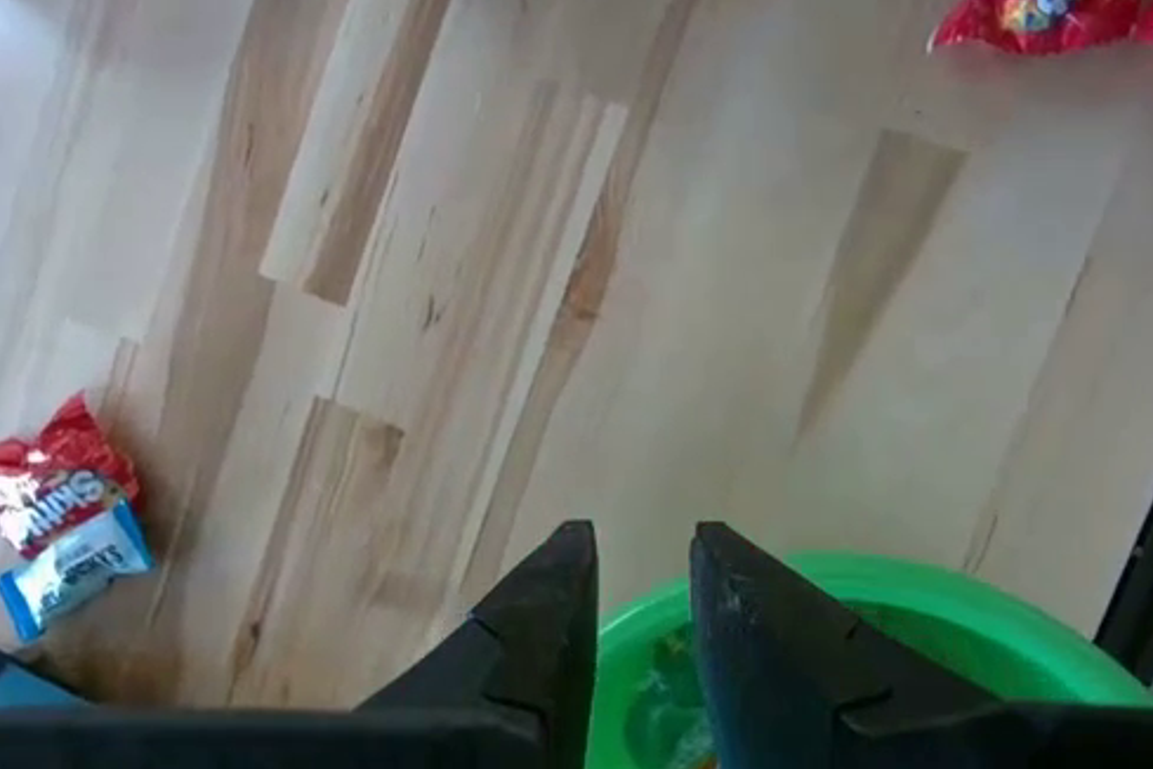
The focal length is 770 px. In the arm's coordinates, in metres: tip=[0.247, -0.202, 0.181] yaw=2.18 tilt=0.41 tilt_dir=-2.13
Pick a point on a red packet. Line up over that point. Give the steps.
Red packet: at (55, 472)
Where the gripper would land: (690, 490)
Error right in the picture ≈ -0.268 m
Error up in the picture ≈ 0.007 m
Picture right, in the arm's axes = (cos(yaw), sin(yaw)) = (cos(2.18), sin(2.18)) = (-0.572, 0.820)
Picture up, in the arm's axes = (-sin(yaw), cos(yaw)) = (-0.820, -0.572)
Move = error right * picture right + error up * picture up = -0.268 * (-0.572, 0.820) + 0.007 * (-0.820, -0.572) = (0.148, -0.224) m
Target = tip + move = (0.247, -0.202) + (0.148, -0.224) = (0.395, -0.426) m
Distance to move = sqrt(0.148^2 + (-0.224)^2) = 0.268 m
Lined up already (within 0.02 m)? 0.268 >= 0.02, so no
